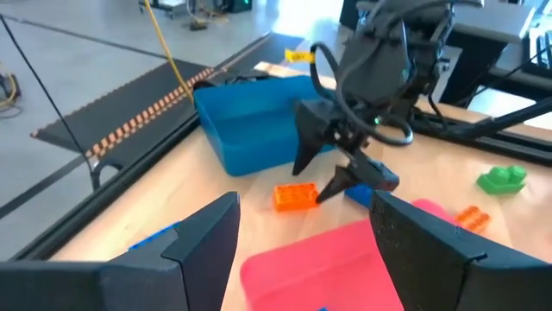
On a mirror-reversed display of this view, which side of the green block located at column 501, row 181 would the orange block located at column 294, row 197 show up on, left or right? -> right
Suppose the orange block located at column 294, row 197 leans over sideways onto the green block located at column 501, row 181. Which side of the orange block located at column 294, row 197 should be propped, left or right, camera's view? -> right
